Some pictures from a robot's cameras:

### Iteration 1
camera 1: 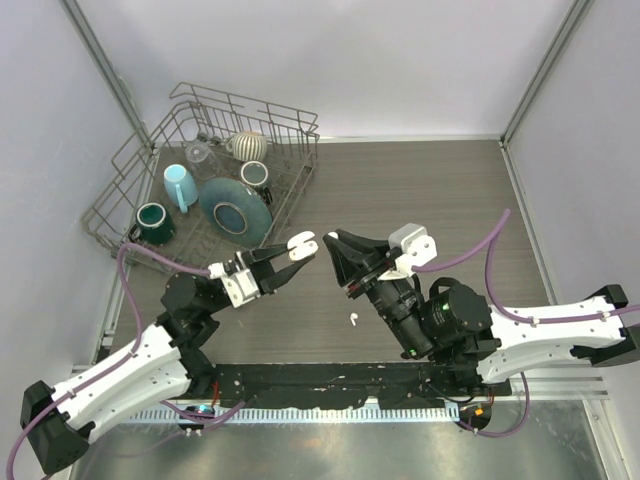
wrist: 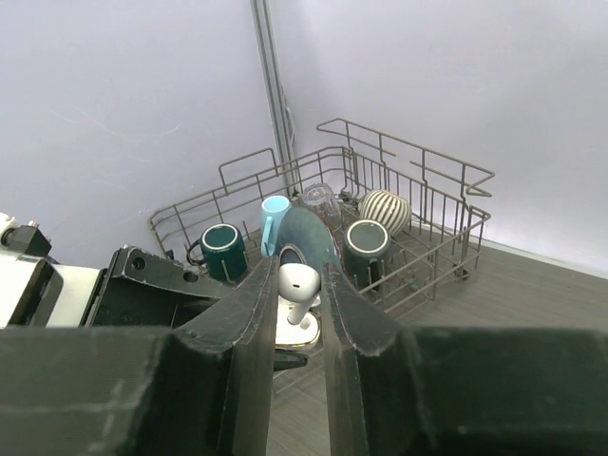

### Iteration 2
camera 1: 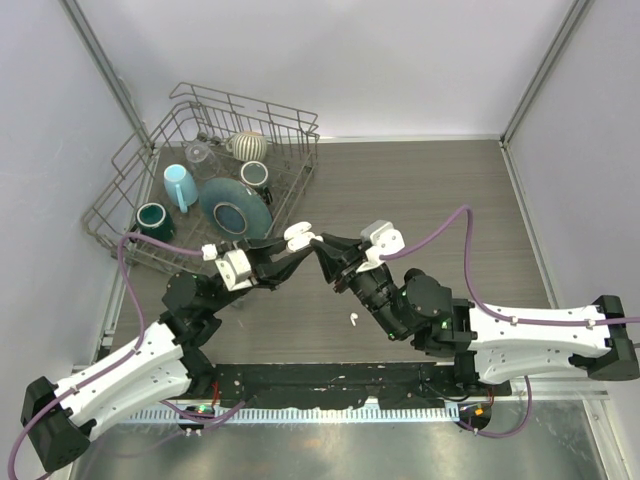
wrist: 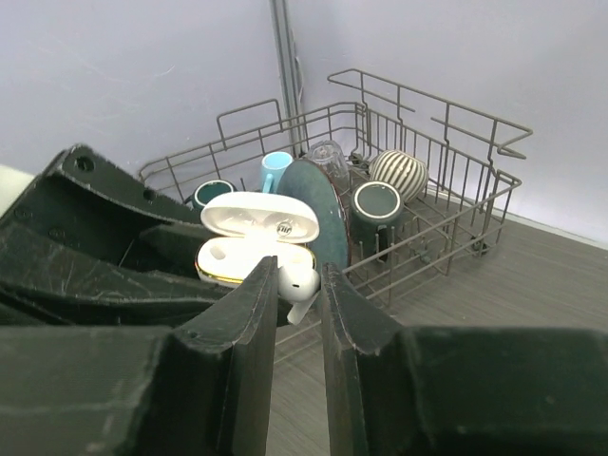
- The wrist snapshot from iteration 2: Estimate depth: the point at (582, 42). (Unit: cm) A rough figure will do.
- 53 cm
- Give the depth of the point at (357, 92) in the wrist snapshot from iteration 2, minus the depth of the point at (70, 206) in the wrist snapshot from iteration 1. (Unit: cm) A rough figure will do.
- 18 cm
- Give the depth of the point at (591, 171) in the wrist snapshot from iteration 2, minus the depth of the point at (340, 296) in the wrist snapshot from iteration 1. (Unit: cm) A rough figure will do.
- 51 cm
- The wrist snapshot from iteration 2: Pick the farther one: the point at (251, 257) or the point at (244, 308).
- the point at (251, 257)
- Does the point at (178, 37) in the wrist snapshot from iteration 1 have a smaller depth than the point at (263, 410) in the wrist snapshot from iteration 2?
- no
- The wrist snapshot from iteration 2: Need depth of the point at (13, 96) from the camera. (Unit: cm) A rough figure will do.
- 52 cm
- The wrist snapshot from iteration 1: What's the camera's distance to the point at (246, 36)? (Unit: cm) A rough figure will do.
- 83 cm
